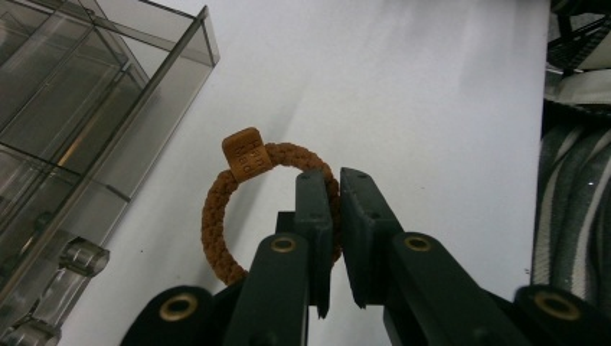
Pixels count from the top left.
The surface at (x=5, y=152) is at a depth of 138 mm.
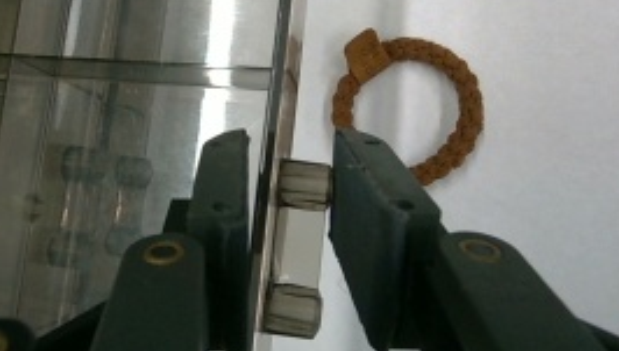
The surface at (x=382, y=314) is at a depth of 82 mm.
